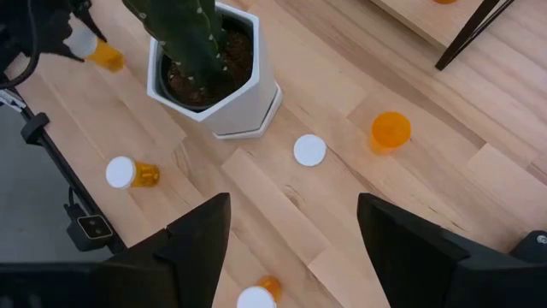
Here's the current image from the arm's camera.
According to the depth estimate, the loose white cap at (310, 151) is 394 millimetres from the camera.
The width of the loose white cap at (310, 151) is 46 millimetres.
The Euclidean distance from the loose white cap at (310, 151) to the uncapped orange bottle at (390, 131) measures 117 millimetres.
